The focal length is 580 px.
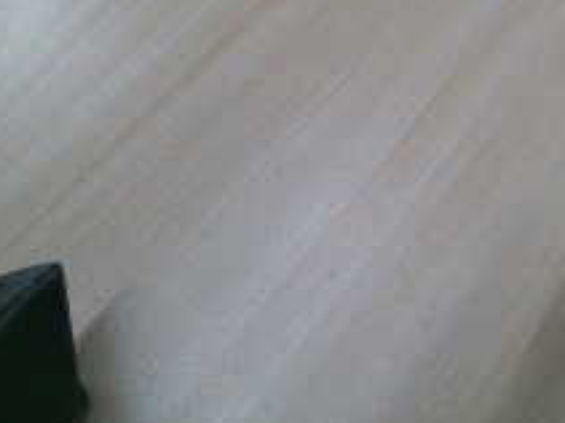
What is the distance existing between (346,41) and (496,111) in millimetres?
38

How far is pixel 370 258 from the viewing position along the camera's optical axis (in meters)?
0.109

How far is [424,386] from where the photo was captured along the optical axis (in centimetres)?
9.7

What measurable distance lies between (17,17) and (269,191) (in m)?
0.078

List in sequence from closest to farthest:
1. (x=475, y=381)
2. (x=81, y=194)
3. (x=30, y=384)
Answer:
(x=30, y=384), (x=475, y=381), (x=81, y=194)

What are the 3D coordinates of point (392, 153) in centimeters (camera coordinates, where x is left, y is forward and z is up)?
(-2.3, 12.1, 1.2)

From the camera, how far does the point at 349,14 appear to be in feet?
0.463

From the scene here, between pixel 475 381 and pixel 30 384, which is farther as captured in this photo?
pixel 475 381

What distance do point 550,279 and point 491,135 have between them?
34 mm

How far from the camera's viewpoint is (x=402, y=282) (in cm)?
10.6

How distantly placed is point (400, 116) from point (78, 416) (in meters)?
0.086

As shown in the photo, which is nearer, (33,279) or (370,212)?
(33,279)

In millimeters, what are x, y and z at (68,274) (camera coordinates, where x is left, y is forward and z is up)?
(40, 108, -12)

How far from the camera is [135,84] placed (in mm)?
131

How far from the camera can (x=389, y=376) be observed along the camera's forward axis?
98 millimetres

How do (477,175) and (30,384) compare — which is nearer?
(30,384)

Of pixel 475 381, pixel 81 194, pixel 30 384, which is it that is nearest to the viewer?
pixel 30 384

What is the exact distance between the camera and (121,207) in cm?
11.6

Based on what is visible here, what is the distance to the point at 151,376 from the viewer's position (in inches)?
3.88

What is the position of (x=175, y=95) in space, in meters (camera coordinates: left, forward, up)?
(0.023, 0.130, 0.025)

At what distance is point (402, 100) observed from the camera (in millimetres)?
128
